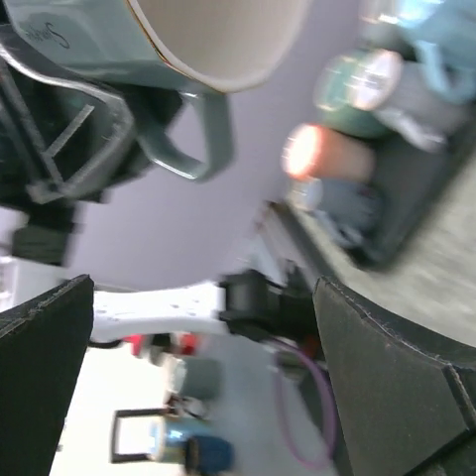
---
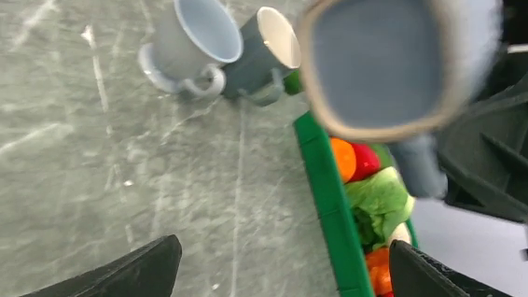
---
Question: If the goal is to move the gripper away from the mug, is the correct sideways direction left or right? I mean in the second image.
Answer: right

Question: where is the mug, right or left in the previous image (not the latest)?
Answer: right

